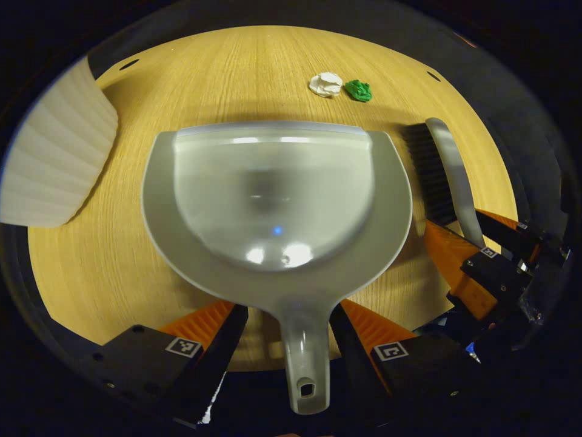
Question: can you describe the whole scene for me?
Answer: it's a wide fisheye view of a light wood tabletop with dark surroundings. a pale dustpan fills the middle, with orange and black gripper fingers around its handle and a dark-bristled brush held on the right. a white ribbed container sits on the left, and a white and a green crumpled piece lie near the back.

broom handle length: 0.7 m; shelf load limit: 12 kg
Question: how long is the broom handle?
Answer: the broom handle is 0.7 m long.

Question: Tell me how far into the scene the dustpan at 275,200 sits, measured from the camera. Use a full sentence.
Answer: Measured from the camera, the dustpan at 275,200 is 135 mm away.

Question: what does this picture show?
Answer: a robot gripper holds a pale dustpan over a wooden table while another gripper holds a brush beside it, with two crumpled bits nearby.

